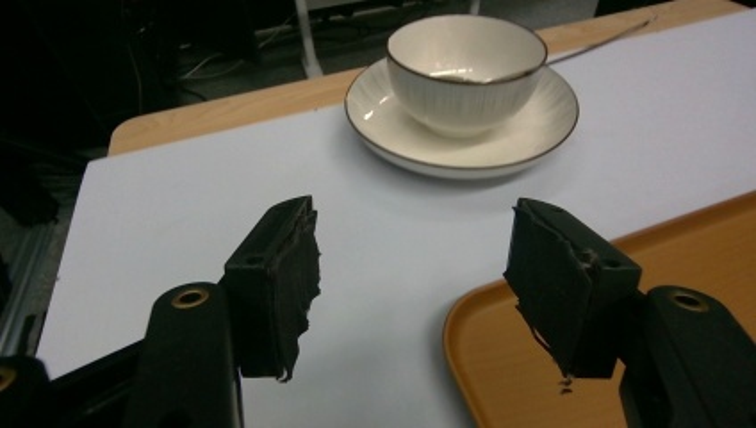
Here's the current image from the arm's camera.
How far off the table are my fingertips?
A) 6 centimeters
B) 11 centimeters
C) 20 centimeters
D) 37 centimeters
B
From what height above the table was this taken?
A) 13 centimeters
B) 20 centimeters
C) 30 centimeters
B
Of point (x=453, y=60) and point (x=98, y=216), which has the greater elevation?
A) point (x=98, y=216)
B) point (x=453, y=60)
B
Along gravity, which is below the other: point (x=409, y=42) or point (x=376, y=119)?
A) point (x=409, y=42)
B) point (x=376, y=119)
B
